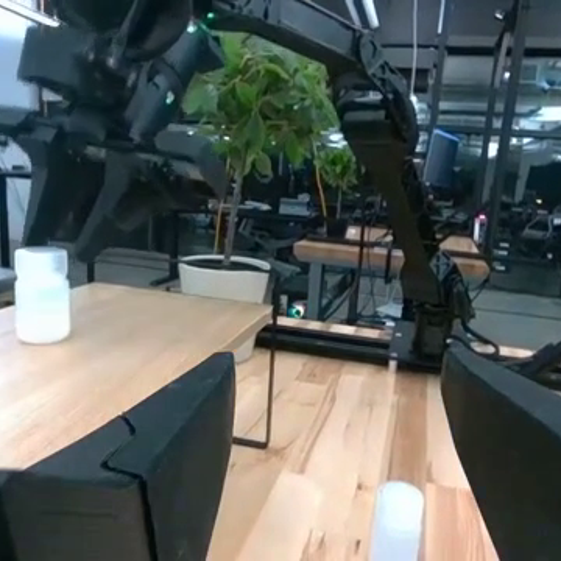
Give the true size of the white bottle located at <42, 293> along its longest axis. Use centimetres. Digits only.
6.3

